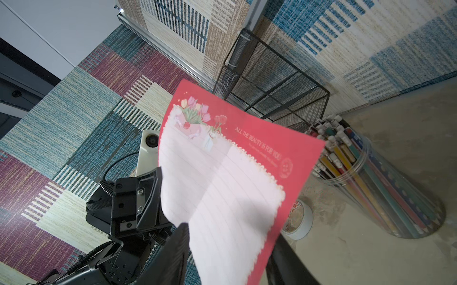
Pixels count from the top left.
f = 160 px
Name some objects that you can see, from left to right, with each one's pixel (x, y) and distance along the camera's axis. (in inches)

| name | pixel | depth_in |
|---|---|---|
| pencil | [326, 162] | 7.9 |
| pencil | [337, 151] | 7.5 |
| pencil | [349, 154] | 7.6 |
| pencil | [354, 190] | 8.4 |
| pencil | [393, 184] | 8.0 |
| pencil | [397, 196] | 8.1 |
| pencil | [404, 218] | 8.4 |

